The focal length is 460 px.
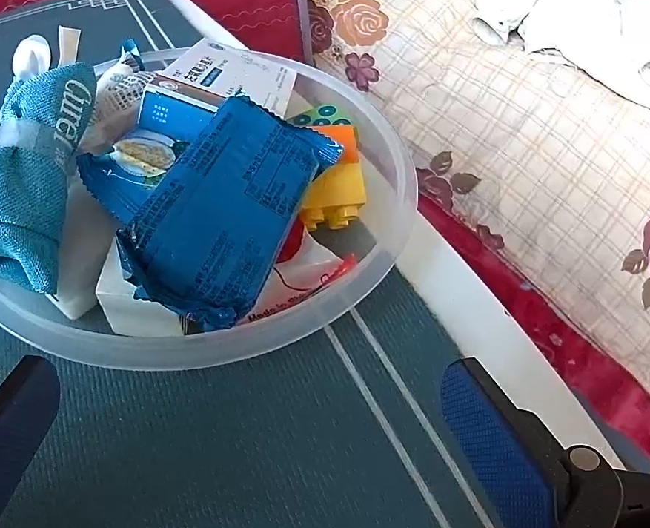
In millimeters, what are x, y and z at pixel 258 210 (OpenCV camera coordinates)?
(-23, -18, 154)

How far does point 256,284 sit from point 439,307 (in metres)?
0.098

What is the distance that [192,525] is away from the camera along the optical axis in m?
0.131

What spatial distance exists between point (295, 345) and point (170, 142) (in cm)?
10.3

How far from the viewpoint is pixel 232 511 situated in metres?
0.137

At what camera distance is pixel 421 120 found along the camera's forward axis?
86.8 centimetres

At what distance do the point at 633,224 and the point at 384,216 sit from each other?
700 millimetres

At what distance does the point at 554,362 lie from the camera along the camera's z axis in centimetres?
82.0

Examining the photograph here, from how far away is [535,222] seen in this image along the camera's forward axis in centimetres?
77.6

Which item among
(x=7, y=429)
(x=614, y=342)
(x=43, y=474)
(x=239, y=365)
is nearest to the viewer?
(x=7, y=429)

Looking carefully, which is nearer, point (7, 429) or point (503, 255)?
point (7, 429)

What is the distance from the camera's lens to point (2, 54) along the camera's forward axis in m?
0.328

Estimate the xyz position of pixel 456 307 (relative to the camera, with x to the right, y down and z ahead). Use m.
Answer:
(0.062, 0.021, 0.207)

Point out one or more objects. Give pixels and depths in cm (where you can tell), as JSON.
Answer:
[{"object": "blue snack packet", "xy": [225, 205], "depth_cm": 14.8}, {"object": "teal cloth pouch", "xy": [10, 190], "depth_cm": 12.8}, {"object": "teal table mat", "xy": [173, 503], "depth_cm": 13.5}, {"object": "bed", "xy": [581, 139], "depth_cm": 72.7}, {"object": "clear plastic bowl", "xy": [366, 288]}]

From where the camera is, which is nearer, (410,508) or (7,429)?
(7,429)

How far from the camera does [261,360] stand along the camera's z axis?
17.6 centimetres

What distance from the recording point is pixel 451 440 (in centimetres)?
16.4

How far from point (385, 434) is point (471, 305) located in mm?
78
